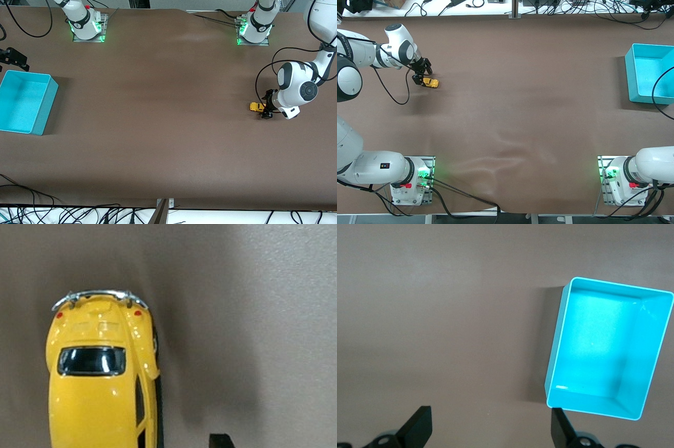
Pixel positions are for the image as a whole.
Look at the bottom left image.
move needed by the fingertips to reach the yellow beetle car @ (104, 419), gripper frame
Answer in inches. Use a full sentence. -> From the current fingertip position, the yellow beetle car @ (104, 419) is reached by moving 0.1 inches to the right, 0.7 inches up and 0.7 inches back.
